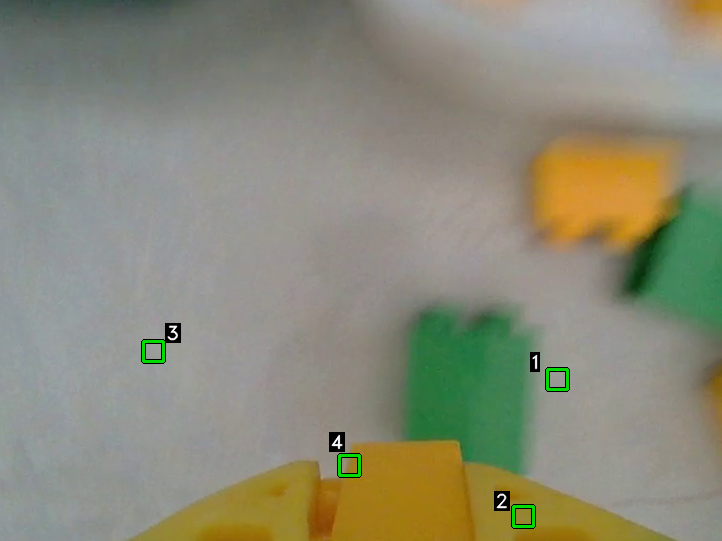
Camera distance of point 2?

about 6.9cm

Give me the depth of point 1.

about 15.2cm

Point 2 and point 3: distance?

about 11.4cm

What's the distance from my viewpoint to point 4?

about 8.3cm

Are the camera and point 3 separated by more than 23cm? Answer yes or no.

no

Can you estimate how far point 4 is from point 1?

about 9.0cm

